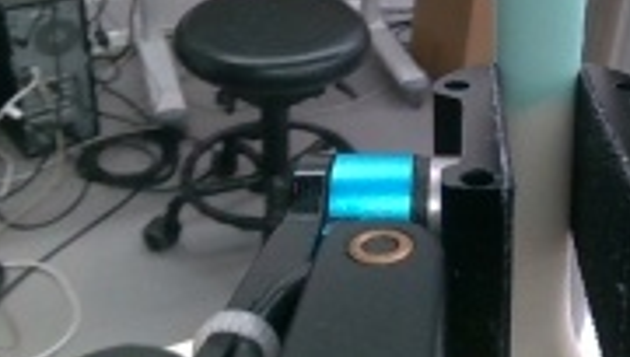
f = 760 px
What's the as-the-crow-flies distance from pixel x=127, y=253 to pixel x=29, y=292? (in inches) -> Somewhere around 6.5 inches.
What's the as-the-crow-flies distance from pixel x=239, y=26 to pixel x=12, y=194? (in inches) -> Somewhere around 25.7 inches.
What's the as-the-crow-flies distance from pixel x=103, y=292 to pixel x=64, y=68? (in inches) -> Somewhere around 18.9 inches.
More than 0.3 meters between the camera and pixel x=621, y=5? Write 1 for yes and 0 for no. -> 0
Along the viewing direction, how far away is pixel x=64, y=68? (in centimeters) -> Approximately 161.9 centimeters.
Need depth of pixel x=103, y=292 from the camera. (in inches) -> Somewhere near 55.9 inches.
